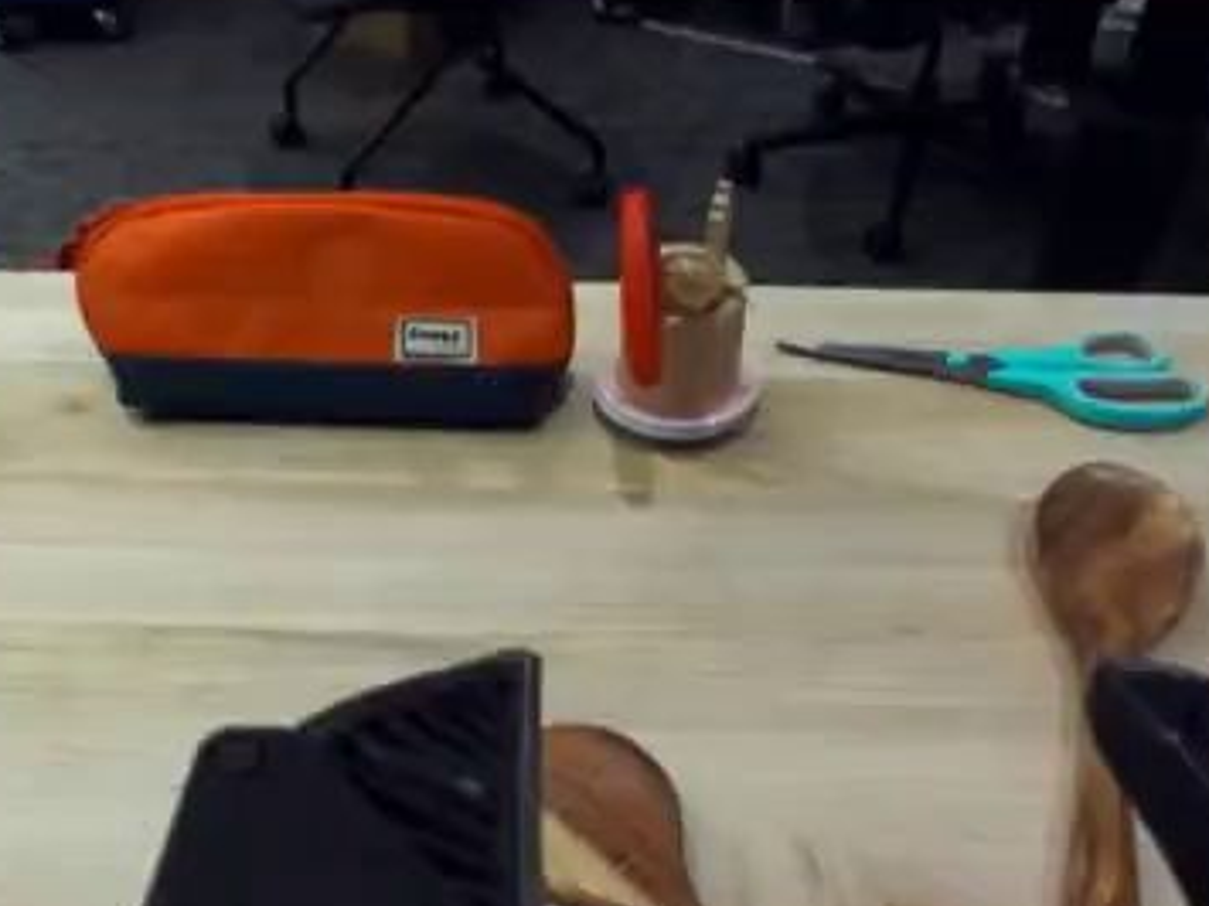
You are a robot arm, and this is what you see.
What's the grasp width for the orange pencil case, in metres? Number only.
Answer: 0.107
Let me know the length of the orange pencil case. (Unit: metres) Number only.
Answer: 0.234
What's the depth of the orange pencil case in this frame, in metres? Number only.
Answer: 0.575
